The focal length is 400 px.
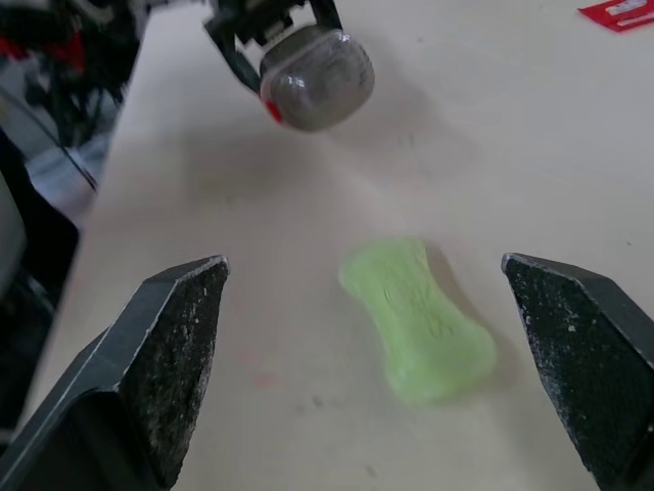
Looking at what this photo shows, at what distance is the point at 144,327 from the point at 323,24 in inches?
11.22

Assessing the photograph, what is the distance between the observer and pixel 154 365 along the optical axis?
6.4 centimetres

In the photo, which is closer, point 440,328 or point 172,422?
point 172,422

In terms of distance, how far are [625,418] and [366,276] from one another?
0.15 m

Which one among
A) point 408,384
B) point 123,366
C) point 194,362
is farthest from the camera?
point 408,384

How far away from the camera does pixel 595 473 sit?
0.07 m

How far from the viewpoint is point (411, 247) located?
21.9 cm

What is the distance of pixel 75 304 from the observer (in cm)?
29.4

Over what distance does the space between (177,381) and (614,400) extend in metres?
0.07

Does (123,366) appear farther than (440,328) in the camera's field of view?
No

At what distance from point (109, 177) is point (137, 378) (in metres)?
0.40

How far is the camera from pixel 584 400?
0.07 meters

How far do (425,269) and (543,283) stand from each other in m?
0.12

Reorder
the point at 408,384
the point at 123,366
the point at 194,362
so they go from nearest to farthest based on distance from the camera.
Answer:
the point at 123,366
the point at 194,362
the point at 408,384

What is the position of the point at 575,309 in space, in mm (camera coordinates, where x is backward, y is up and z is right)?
(-73, -12, 46)

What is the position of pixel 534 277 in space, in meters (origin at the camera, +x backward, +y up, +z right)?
(-0.088, -0.007, 0.046)

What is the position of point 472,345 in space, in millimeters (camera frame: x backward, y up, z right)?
(-177, -44, 65)

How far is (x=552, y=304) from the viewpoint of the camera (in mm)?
81

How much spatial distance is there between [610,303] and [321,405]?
154 mm

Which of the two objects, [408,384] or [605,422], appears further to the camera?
[408,384]

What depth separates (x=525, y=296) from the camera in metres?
0.09

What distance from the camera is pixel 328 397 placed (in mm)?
199

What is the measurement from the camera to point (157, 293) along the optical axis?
0.07 meters
